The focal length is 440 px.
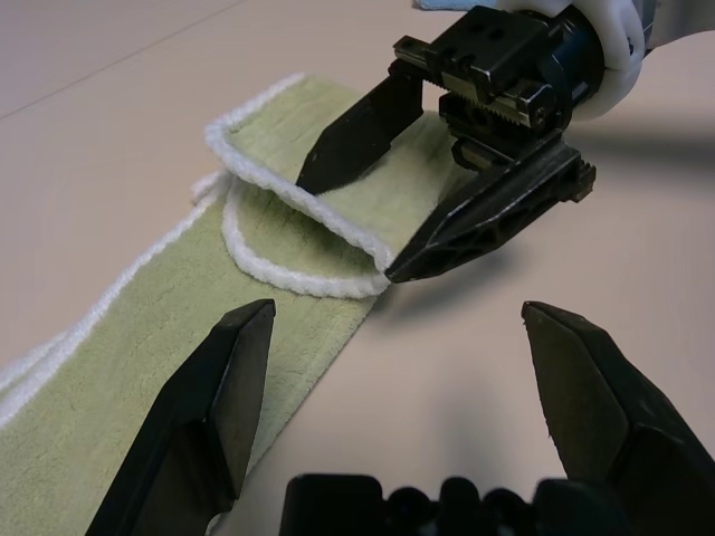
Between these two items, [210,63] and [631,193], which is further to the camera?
[210,63]

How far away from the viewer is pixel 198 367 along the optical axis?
87 millimetres

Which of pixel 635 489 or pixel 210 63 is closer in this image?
pixel 635 489

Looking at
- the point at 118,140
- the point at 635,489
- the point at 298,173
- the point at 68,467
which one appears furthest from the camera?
the point at 118,140

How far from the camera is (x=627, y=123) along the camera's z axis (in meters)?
0.296

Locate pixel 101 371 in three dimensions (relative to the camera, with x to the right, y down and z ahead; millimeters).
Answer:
(-108, 41, 185)

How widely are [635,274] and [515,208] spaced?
9.9cm

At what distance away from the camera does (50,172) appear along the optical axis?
30.0cm

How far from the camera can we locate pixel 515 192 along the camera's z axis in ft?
0.527

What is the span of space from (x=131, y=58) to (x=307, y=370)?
38.4 cm

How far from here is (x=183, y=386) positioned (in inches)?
3.23

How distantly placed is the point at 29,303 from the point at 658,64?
18.11 inches

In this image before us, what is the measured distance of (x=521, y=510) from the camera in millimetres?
59

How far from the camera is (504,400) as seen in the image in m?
0.180

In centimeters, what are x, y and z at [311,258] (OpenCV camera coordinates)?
(-2.3, -0.8, 22.0)

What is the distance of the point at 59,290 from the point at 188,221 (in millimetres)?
75

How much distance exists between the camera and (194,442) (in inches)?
2.99

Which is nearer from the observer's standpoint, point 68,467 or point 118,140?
point 68,467

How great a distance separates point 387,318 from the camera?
8.21 inches

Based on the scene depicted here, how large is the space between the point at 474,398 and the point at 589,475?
98 mm

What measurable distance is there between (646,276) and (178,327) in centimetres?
22.3

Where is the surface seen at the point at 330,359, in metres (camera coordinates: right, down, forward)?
(-0.012, 0.037, 0.192)

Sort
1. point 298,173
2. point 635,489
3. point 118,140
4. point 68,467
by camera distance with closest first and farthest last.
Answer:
point 635,489 < point 68,467 < point 298,173 < point 118,140
